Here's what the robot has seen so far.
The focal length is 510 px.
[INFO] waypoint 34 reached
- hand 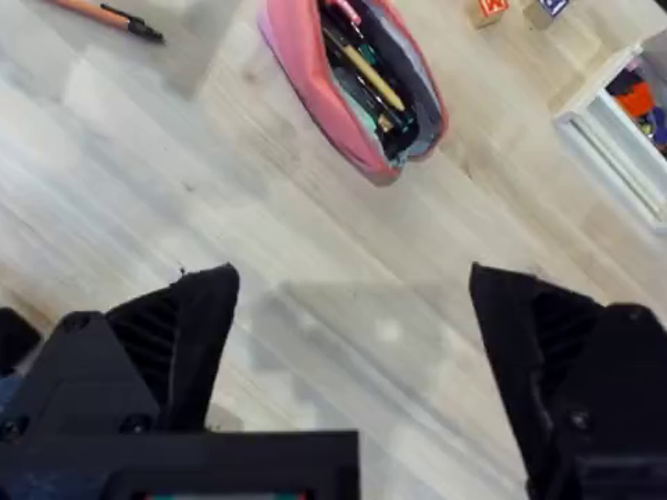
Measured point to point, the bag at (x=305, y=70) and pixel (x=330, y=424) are 361 mm apart.
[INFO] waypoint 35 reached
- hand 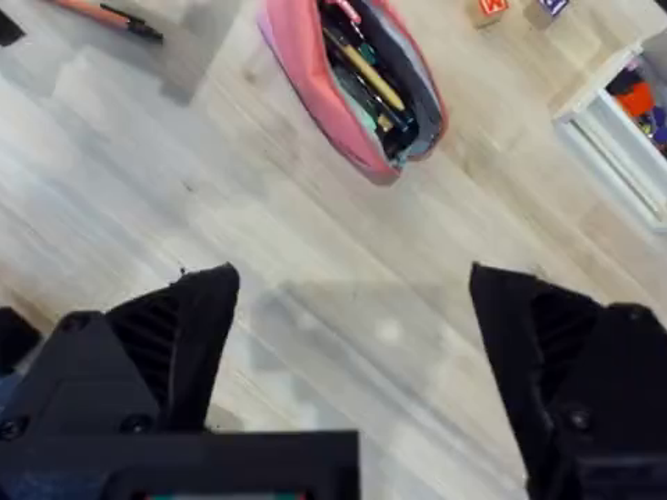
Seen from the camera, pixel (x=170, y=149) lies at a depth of 517 mm.
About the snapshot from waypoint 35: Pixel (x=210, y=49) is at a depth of 523 mm.
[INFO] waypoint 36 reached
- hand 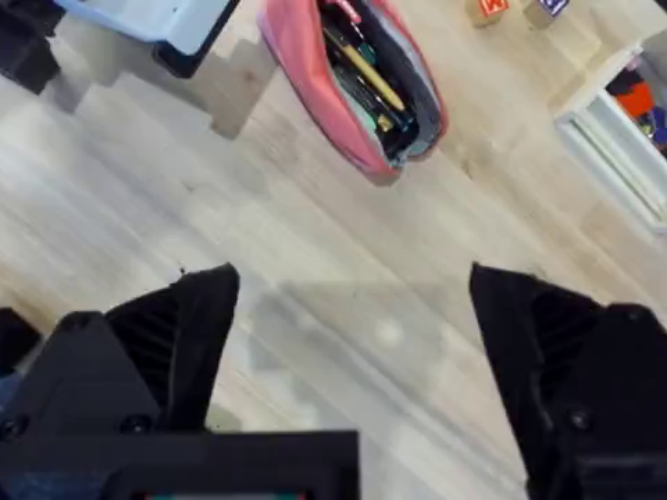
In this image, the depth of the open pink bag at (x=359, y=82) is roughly 511 mm.
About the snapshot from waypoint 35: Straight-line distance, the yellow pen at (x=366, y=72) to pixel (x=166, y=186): 231 mm.
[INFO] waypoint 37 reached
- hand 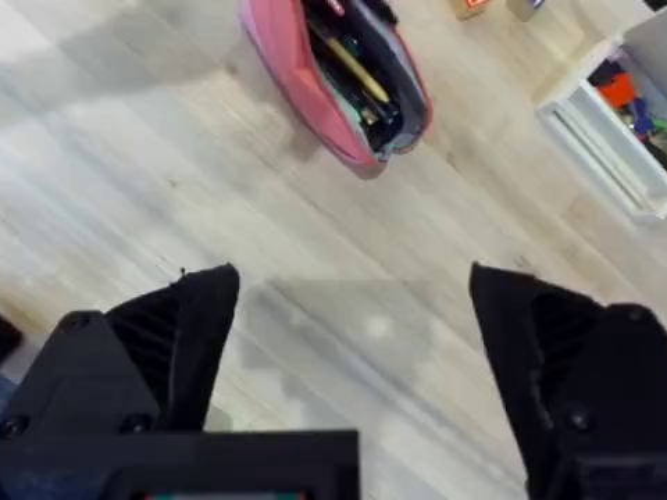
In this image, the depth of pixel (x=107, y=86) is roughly 505 mm.
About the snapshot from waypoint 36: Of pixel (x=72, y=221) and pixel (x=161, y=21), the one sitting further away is pixel (x=72, y=221).
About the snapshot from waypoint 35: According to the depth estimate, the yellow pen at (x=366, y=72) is 503 mm from the camera.
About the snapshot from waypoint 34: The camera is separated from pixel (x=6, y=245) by 498 mm.
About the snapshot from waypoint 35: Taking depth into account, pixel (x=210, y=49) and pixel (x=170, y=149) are 111 mm apart.
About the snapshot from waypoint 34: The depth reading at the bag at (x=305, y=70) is 486 mm.
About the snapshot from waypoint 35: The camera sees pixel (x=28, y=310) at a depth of 501 mm.
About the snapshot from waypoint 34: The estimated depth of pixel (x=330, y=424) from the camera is 538 mm.
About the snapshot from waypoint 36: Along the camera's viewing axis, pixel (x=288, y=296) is 532 mm out.
